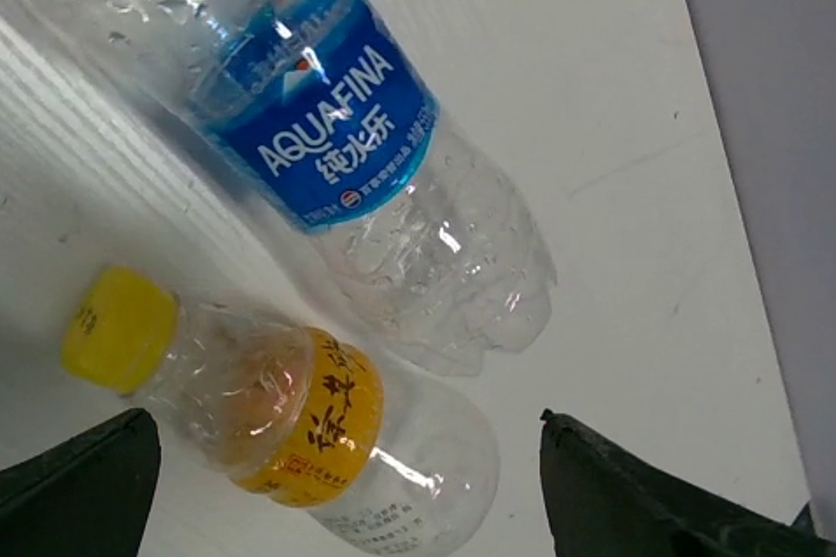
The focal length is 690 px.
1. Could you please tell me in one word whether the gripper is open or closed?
Open
2. Length of the smaller yellow-capped bottle seen at (298, 430)?
Roughly 14.5 centimetres.
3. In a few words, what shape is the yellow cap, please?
A short, rounded cylinder.
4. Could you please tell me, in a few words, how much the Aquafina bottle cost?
Sorry, the photo can't tell.
